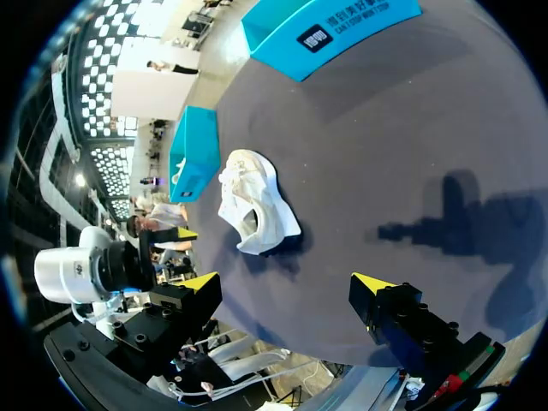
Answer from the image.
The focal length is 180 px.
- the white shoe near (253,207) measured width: 14.2 centimeters
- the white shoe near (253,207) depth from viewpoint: 33.7 centimeters
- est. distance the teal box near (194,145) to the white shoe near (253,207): 41.3 centimeters
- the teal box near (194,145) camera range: 55.6 centimeters
